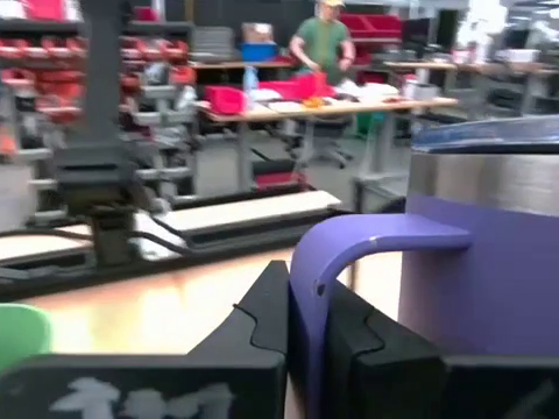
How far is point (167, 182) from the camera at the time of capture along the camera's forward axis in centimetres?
204.6

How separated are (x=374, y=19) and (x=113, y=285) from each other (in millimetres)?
4863

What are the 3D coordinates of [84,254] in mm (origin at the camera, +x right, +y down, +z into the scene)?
(-242, 56, 449)

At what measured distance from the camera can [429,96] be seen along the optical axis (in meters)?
2.62

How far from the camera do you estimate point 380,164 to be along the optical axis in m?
3.00

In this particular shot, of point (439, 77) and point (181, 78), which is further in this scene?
point (439, 77)

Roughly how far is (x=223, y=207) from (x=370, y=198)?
2.43 m

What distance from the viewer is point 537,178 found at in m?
0.07

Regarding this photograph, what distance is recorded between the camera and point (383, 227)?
82 millimetres

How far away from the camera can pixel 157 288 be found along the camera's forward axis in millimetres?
425

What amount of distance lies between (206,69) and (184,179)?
226.1cm

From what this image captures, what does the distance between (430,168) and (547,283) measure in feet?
0.11

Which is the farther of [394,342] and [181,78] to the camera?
[181,78]

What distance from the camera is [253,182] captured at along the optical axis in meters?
2.59

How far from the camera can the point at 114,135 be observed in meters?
0.40

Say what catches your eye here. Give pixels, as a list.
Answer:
- purple handle [347,262]

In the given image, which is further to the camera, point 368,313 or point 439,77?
point 439,77

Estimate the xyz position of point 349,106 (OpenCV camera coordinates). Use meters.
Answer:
(0.427, -0.630, 2.333)
